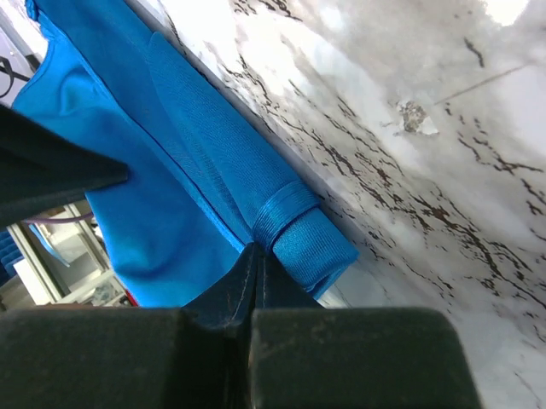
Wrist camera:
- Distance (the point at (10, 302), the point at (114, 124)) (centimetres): 237.4
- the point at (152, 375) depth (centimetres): 3.1
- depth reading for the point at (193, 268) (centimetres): 17.4
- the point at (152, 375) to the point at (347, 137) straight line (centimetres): 6.6
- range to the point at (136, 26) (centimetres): 13.1
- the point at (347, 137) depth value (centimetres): 8.0
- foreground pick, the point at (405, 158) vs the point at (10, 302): point at (405, 158)
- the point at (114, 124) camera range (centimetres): 19.9
